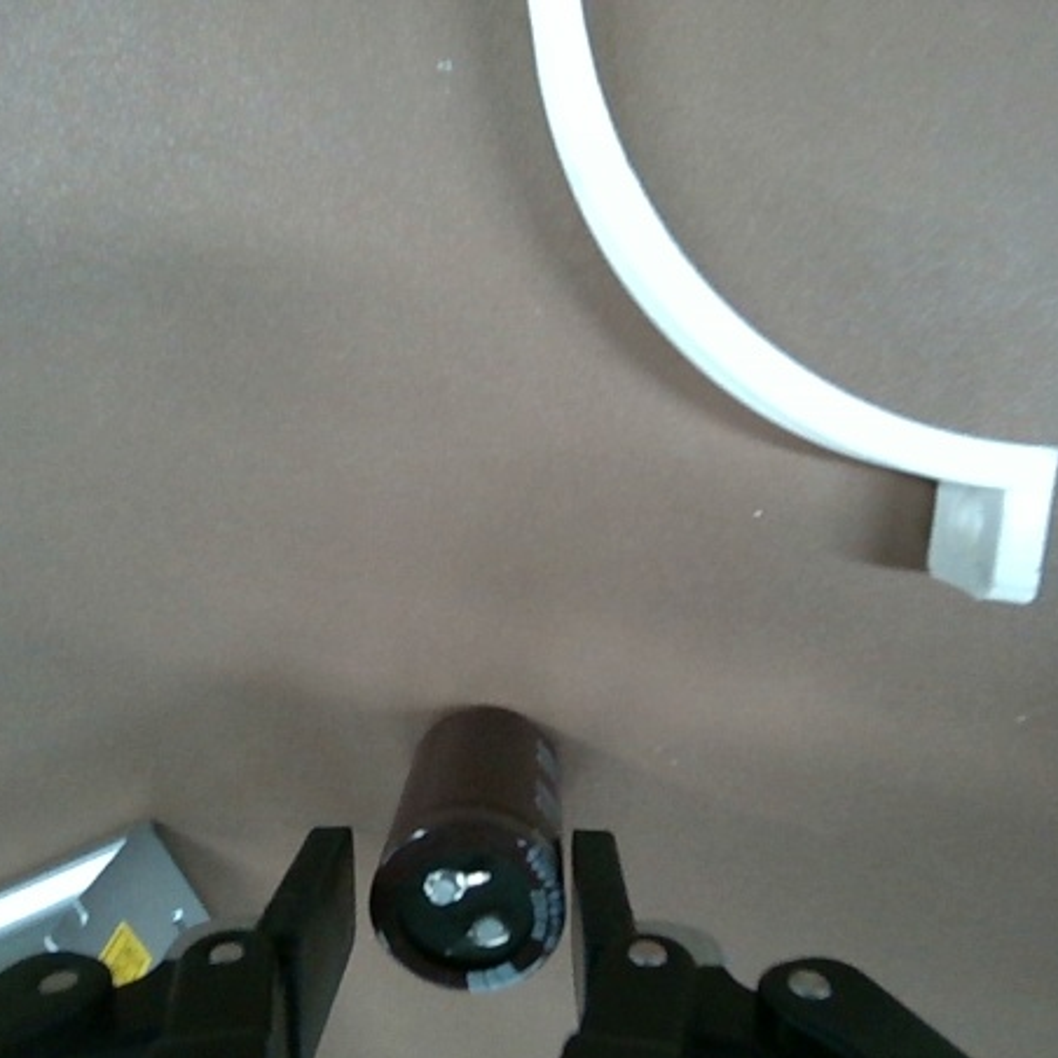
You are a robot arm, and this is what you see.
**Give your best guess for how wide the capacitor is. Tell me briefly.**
The estimated width of the capacitor is 2.7 cm.

